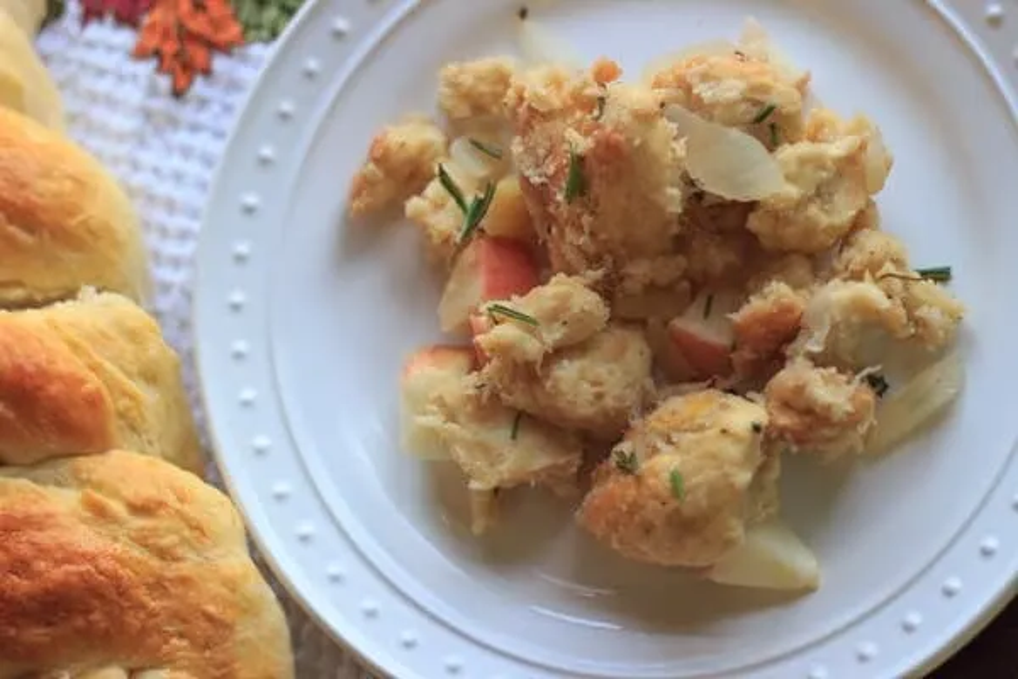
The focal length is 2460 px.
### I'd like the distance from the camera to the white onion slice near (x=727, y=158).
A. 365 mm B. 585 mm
B.

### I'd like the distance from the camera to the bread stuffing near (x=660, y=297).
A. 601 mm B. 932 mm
A.

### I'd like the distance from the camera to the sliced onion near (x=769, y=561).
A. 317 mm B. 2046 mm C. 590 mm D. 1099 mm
C.

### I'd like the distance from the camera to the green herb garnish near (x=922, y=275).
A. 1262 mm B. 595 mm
B.

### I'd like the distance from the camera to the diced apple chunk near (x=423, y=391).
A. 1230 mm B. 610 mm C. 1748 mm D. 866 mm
B.

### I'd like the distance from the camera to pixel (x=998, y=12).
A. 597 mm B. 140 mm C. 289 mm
A.

